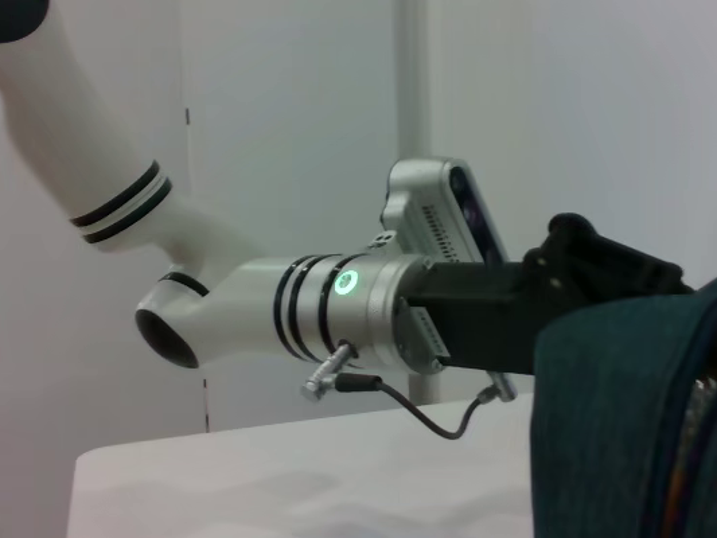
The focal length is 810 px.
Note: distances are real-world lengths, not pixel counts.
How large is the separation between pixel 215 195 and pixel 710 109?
90.7 cm

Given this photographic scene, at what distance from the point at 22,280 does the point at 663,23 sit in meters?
1.065

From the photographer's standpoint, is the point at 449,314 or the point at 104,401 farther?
the point at 104,401

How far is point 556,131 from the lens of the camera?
991 millimetres

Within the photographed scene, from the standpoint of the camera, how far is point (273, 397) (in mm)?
1479

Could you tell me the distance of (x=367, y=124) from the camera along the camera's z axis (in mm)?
1432

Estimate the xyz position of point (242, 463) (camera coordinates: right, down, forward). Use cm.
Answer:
(-9.2, 15.5, 65.7)

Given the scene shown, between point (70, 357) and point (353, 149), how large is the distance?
1.952 ft

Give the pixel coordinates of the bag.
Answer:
[649,444]

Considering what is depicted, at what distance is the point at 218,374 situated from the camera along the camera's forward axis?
1468 millimetres

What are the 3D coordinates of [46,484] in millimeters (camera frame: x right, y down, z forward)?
(-519, 360, 1395)

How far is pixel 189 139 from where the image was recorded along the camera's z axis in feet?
4.697

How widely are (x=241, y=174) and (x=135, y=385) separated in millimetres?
411

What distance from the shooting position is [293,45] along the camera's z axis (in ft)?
4.640

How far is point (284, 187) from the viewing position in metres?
1.445

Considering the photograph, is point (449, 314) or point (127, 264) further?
point (127, 264)

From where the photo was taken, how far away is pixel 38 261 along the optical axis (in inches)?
54.54

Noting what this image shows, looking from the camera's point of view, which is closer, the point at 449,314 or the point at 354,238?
the point at 449,314
